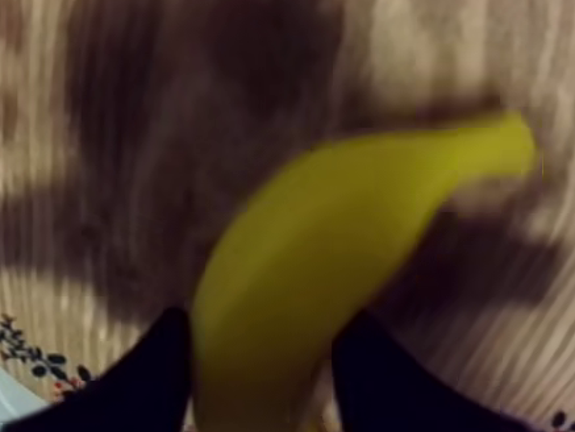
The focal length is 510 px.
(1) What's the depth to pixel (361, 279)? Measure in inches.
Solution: 4.1 inches
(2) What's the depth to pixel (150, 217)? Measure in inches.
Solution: 5.0 inches
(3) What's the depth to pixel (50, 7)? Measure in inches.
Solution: 4.0 inches
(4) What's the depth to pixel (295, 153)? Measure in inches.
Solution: 4.5 inches
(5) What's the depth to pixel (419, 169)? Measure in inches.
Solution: 3.9 inches
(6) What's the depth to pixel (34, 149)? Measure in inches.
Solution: 4.7 inches
